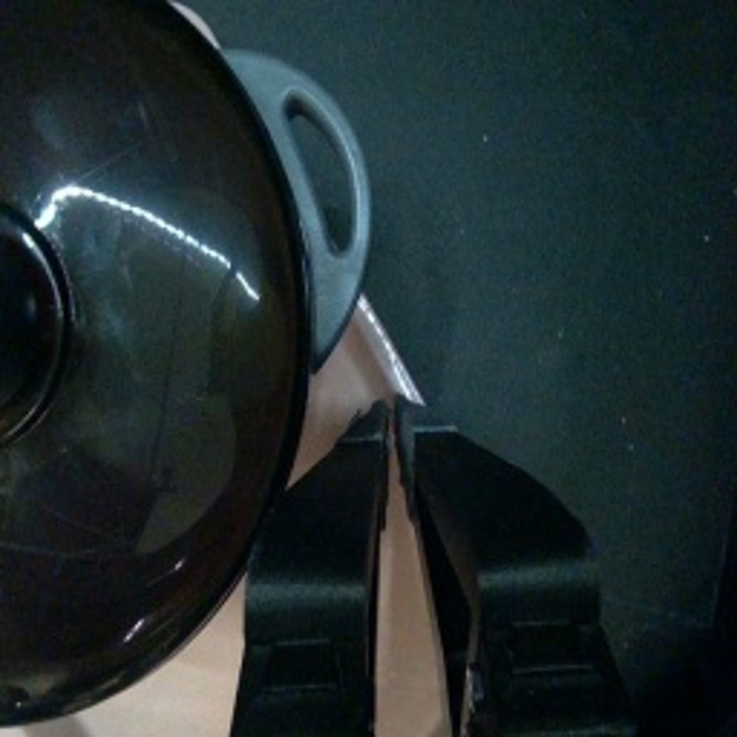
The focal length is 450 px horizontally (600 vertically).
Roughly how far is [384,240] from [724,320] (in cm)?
12.5

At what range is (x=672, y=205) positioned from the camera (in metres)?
0.161

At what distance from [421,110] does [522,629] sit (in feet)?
0.436

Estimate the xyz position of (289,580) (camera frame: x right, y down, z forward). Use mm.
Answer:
(-12, 25, 71)

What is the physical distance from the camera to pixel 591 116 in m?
0.160

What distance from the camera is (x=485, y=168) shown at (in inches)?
6.28

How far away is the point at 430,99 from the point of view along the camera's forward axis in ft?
0.522

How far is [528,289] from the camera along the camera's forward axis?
0.161m

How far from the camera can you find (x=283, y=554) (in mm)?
74

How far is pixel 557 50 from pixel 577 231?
0.049 m

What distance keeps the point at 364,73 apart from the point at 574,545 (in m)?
0.136

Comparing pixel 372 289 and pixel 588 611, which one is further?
pixel 372 289

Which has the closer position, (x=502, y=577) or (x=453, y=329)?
(x=502, y=577)

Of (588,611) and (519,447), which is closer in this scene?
(588,611)

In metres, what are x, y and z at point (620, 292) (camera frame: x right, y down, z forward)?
(0.091, -0.021, 0.161)

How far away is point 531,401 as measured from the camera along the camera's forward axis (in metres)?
0.161

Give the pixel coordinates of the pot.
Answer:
(130, 318)

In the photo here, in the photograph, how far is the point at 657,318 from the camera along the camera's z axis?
0.530 ft
